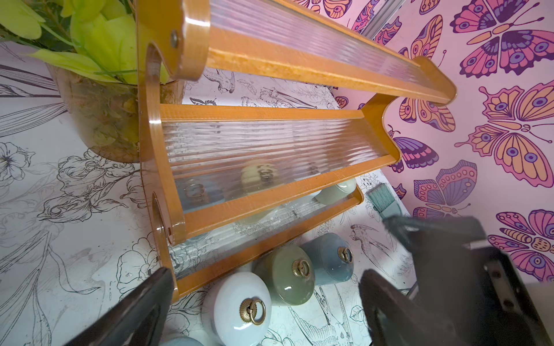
Question: To aim at the white canister seen at 237,302, must I shift up or down in what my camera sees?
Answer: down

Question: to reach the white canister seen at 237,302 do the jaws go right? Answer yes or no.
Answer: no

Question: tcp to the white canister seen at 237,302 along the approach axis, how far
Answer: approximately 7.5 cm

